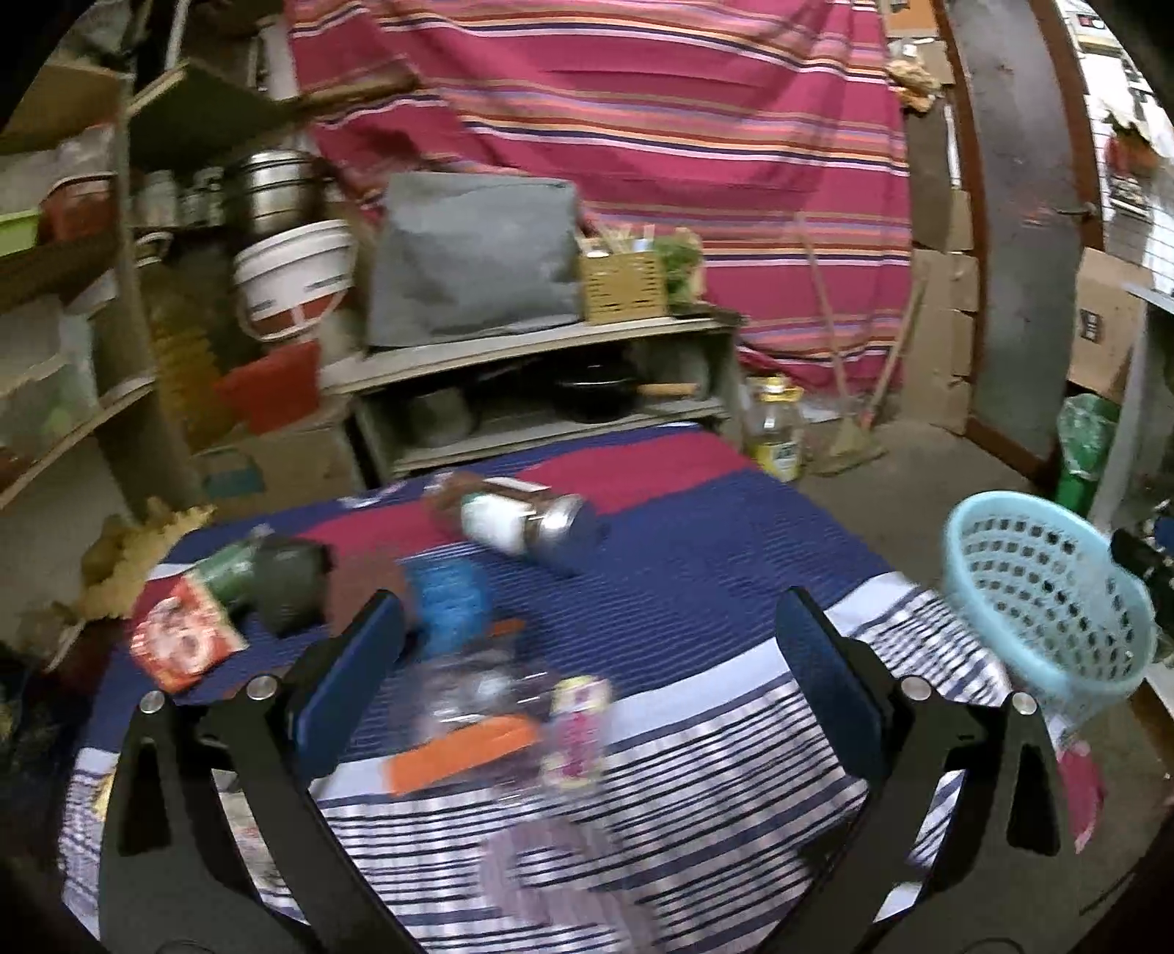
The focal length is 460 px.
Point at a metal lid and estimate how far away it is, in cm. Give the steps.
Pixel: (569, 528)
Endpoints: (550, 566), (584, 497)
Apparent span = sqrt((584 - 550)^2 + (566 - 497)^2) = 77 px
Physical span ≈ 5.5 cm
Depth = focal length * physical span / apparent span = 460 * 5.5 / 77 = 32.9 cm
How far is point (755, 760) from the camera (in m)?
0.183
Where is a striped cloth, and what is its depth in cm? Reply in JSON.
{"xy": [723, 120], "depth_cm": 95.4}
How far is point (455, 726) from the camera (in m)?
0.185
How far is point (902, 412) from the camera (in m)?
1.506
